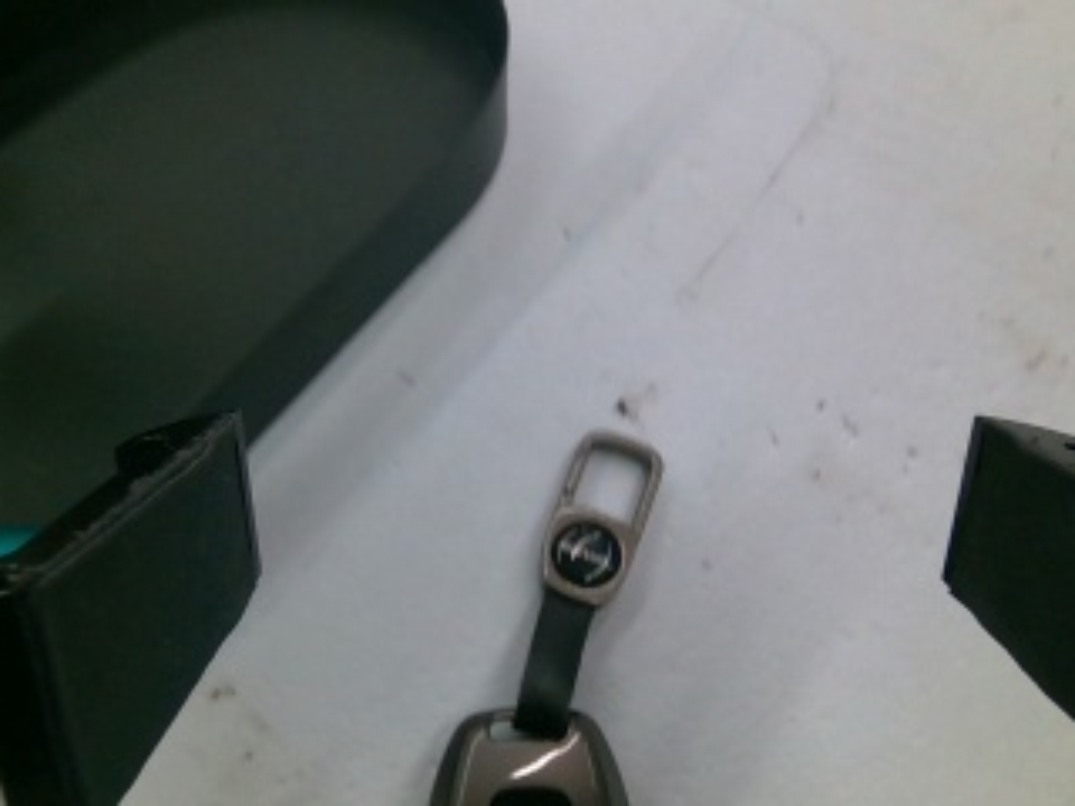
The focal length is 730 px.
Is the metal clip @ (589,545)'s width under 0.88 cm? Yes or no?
no
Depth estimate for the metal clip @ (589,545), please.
around 16.5 cm
